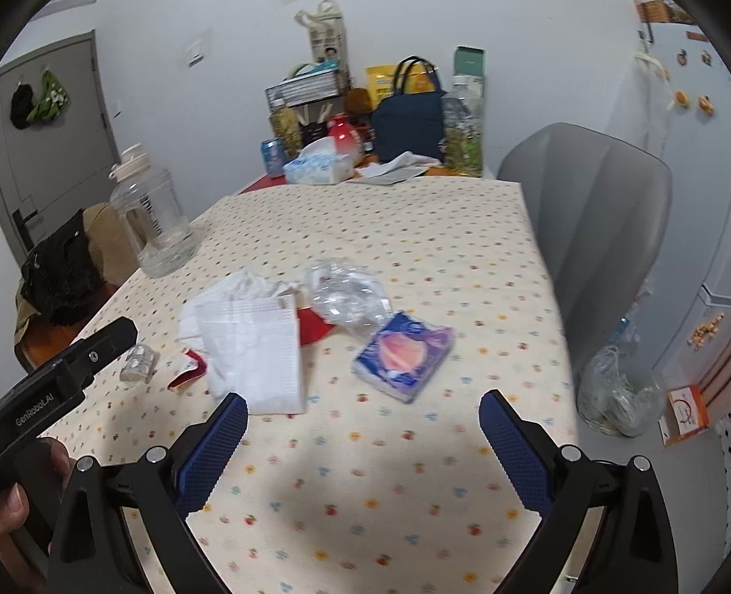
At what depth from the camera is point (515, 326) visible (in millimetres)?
245

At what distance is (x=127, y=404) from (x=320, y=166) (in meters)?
0.554

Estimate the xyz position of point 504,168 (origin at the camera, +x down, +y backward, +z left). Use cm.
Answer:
(-33.7, -64.9, -36.1)

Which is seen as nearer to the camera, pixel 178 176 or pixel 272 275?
pixel 272 275

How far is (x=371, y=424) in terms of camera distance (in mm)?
195

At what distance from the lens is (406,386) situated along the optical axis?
0.197m

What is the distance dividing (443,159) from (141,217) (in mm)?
644

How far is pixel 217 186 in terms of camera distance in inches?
46.76

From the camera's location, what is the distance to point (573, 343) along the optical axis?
50.7 cm

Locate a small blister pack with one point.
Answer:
(138, 361)

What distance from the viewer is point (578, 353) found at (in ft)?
1.560

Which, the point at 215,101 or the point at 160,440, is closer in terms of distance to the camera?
the point at 160,440

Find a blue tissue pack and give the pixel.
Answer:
[403, 358]

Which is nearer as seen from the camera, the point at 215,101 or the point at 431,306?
the point at 431,306

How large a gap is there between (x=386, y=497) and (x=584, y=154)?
0.752 meters

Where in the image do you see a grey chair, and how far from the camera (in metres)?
[596, 206], 0.471 metres

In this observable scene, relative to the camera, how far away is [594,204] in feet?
1.563

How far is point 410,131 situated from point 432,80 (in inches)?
7.44

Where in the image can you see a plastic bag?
[618,395]

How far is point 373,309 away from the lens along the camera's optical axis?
260 mm

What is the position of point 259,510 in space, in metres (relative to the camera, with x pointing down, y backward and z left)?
(0.141, -0.148, 0.070)
